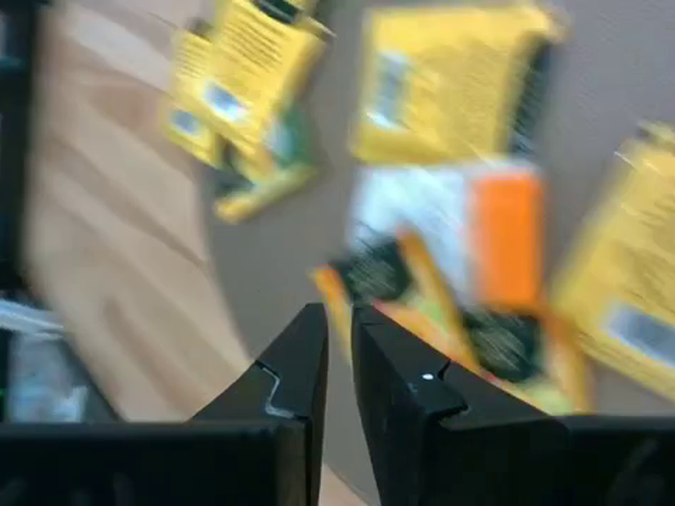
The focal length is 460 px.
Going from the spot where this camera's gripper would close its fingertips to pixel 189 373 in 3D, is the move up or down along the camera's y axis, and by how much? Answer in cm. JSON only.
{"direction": "down", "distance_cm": 6.7}

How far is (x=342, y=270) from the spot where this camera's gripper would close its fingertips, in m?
0.108

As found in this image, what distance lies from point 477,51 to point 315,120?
0.272ft

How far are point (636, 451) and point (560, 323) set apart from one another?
13.9 centimetres

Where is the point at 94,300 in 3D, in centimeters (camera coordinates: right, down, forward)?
(-22.1, 4.3, 40.0)

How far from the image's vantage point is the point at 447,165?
182 mm

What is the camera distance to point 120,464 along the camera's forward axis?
33 mm

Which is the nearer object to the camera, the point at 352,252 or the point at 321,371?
the point at 321,371

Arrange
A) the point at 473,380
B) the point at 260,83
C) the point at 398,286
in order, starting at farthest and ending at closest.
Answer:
the point at 260,83
the point at 398,286
the point at 473,380

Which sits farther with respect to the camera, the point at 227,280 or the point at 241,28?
the point at 227,280

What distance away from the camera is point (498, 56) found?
0.551 ft

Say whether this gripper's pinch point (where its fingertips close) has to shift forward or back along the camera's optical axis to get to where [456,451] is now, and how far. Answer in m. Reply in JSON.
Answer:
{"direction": "back", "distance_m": 0.053}

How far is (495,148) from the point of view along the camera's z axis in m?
0.173

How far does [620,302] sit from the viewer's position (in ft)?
0.502

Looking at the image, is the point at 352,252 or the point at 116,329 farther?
the point at 116,329

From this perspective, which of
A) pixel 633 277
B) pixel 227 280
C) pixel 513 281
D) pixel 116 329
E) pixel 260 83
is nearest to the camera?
pixel 633 277

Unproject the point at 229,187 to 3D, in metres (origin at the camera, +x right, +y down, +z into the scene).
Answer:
(-0.062, -0.038, 0.261)

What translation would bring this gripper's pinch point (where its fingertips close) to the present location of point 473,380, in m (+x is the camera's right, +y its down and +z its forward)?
(0.018, 0.001, -0.039)

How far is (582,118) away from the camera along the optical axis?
6.25 inches

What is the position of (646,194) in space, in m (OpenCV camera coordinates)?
(0.094, -0.018, 0.147)

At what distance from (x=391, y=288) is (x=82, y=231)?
0.330 metres

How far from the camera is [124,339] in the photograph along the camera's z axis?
14.67 inches

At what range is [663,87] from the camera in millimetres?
146

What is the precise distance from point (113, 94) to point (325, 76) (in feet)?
0.701

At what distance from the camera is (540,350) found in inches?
6.66

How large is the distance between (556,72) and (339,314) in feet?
0.435

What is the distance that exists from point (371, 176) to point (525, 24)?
7.8 centimetres
